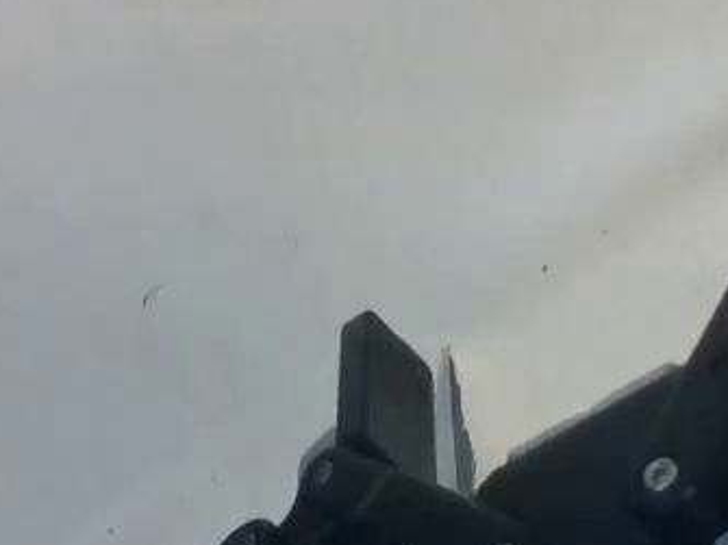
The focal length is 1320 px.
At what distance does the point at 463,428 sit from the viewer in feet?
2.292

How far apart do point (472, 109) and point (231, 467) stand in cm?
25.2

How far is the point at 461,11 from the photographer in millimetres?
575

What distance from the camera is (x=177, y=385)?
0.695 meters

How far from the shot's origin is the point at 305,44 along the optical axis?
58.6 cm

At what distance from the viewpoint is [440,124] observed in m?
0.604

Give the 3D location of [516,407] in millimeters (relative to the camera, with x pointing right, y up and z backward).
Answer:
(80, -71, -691)

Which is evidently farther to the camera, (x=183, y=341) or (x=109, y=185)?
(x=183, y=341)

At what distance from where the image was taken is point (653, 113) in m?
0.596

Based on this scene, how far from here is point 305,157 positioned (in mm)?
616

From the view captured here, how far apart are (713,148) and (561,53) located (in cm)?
8.5

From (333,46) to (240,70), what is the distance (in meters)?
0.043

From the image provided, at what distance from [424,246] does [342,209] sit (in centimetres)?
4.4

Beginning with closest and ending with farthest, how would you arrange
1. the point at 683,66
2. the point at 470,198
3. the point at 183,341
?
the point at 683,66 < the point at 470,198 < the point at 183,341

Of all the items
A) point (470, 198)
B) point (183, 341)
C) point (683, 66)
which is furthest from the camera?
point (183, 341)

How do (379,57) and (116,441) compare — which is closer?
(379,57)

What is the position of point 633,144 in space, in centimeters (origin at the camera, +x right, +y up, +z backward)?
(12.2, 5.8, -60.4)

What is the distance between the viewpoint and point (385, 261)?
0.645 m

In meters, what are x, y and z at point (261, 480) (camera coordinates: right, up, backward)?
(-0.057, -0.116, -0.730)

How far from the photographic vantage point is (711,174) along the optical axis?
0.611 meters

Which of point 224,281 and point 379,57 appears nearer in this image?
point 379,57

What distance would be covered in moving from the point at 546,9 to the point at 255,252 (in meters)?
0.181

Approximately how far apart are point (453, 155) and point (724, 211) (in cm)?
13.1
